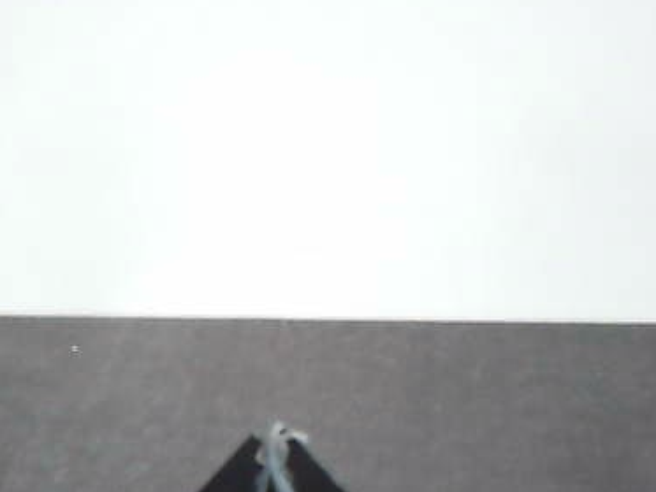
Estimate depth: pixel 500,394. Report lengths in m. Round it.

Around 0.67m.

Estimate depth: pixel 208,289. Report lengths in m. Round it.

Around 0.74m.

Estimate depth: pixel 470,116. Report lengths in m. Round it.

Around 0.63m.

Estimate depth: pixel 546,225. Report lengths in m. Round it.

Around 0.68m.

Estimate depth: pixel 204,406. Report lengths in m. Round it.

Around 0.66m.

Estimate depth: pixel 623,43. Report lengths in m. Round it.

Around 0.60m.

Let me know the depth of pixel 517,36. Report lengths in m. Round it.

Around 0.60m.

